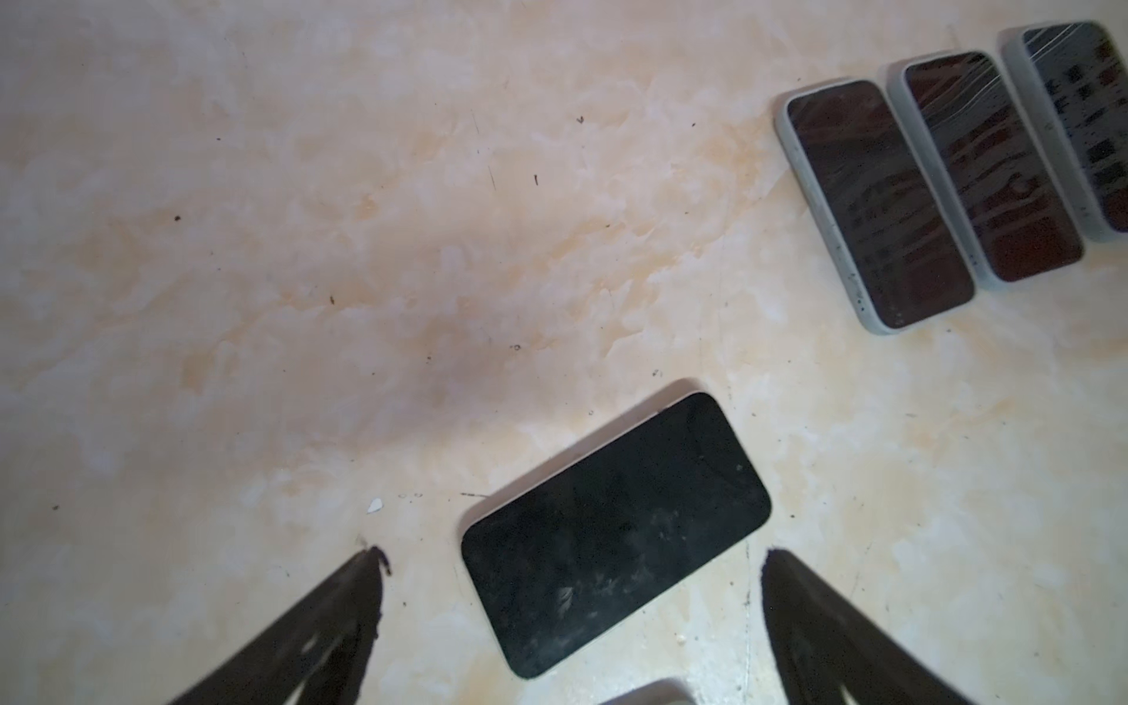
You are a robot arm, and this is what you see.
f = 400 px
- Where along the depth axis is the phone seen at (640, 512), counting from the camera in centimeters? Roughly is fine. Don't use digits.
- Twenty centimetres
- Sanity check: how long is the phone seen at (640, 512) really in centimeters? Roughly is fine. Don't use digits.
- Fourteen centimetres
